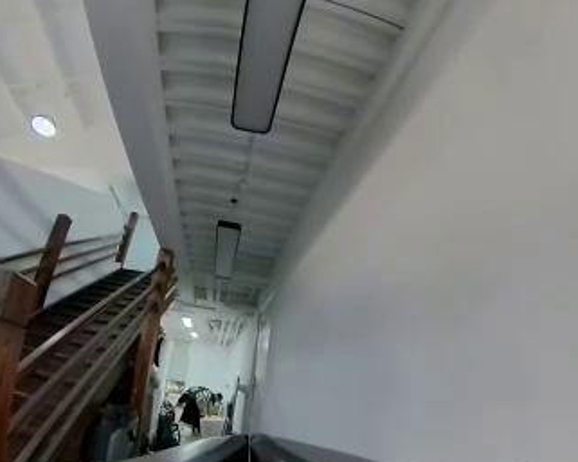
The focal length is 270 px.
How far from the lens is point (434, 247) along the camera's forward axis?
73.3 cm

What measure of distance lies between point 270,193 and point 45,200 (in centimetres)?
256.4

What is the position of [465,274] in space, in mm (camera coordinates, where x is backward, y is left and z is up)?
(-599, -420, -81)

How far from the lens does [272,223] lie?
2674mm

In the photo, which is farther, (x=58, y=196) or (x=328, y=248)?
(x=58, y=196)

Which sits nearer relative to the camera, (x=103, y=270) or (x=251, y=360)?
(x=251, y=360)

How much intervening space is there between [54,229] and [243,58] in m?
3.096

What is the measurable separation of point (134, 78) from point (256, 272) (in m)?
2.546

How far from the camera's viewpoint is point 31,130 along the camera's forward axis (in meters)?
2.269

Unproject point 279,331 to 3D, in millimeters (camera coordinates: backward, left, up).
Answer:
(-2340, 70, -900)

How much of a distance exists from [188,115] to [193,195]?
81.9 centimetres

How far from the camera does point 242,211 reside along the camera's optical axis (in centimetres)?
252.6

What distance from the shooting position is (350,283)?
1224 mm

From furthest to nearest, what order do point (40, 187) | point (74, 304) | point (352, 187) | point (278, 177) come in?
point (74, 304), point (40, 187), point (278, 177), point (352, 187)

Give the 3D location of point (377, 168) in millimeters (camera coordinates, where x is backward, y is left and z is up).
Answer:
(-1203, -377, 278)

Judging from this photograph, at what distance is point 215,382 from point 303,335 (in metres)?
2.676

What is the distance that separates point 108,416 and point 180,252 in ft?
6.112

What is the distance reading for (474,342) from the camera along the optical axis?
0.509 meters

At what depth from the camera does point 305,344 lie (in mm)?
1620

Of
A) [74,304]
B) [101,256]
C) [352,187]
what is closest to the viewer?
[352,187]

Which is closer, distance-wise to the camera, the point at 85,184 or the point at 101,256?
the point at 85,184

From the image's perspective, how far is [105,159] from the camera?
2.811 m

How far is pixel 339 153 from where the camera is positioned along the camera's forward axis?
175.8 cm
